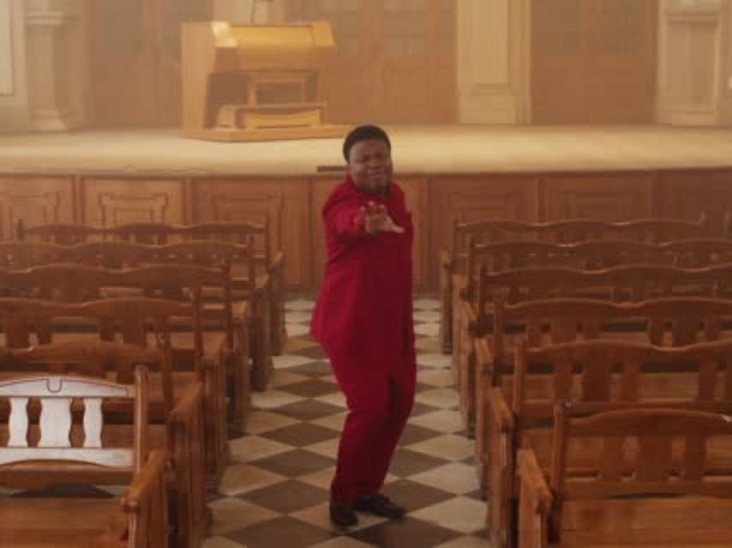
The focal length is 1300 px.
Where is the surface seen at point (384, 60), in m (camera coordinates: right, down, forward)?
(0.21, -2.36, 14.37)

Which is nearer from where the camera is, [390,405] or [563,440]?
[563,440]

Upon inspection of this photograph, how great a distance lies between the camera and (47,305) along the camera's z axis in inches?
160

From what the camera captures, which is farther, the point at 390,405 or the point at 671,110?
the point at 671,110

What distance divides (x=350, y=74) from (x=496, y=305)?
34.5 feet

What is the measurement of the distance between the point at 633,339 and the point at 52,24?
32.0 feet

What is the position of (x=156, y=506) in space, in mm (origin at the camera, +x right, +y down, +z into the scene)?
(-540, 600, 3351)

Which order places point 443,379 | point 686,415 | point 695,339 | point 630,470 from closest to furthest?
point 686,415 < point 630,470 < point 695,339 < point 443,379

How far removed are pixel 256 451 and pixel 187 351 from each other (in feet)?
2.67

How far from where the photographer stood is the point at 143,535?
295 cm

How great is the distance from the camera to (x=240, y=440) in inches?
216

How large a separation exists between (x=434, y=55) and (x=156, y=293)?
31.7 ft

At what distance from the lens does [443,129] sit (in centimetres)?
1316

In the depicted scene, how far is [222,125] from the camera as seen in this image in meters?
11.6

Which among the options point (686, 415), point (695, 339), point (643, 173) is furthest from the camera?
point (643, 173)

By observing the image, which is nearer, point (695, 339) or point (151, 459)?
point (151, 459)

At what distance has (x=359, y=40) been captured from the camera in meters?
14.3

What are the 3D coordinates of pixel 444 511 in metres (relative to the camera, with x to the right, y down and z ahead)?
(0.28, 0.85, 4.63)

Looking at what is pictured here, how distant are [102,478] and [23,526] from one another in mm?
254

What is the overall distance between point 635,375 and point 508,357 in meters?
1.04

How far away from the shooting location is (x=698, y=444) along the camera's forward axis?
2906 mm

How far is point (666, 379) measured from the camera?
4.67 meters

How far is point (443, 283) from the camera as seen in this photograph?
23.3ft
